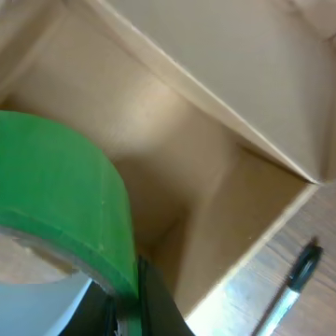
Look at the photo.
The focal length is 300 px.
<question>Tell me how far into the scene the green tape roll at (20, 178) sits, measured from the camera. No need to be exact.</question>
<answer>~0.07 meters</answer>
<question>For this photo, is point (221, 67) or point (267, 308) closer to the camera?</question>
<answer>point (221, 67)</answer>
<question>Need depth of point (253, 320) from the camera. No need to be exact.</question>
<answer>~0.34 meters</answer>
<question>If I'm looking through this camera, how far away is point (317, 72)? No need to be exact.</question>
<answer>~0.22 meters</answer>
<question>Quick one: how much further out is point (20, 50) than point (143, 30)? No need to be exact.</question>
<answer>~0.07 meters</answer>
